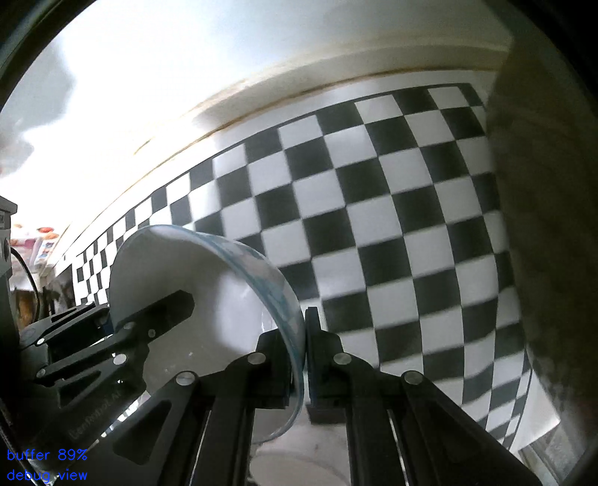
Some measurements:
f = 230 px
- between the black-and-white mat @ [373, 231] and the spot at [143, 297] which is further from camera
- The black-and-white mat @ [373, 231]
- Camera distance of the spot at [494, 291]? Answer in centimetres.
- 17.6 cm
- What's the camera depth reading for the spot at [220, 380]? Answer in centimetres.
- 7.0 cm
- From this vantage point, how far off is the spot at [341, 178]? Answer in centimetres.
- 22.5 cm
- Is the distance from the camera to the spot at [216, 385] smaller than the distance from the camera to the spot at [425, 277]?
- Yep
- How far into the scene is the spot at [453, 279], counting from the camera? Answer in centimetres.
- 19.2 cm
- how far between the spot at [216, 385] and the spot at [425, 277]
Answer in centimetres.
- 20.6 cm
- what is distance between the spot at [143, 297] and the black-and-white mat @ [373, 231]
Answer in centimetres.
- 21.0 cm
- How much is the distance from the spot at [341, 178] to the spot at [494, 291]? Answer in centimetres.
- 20.9 cm
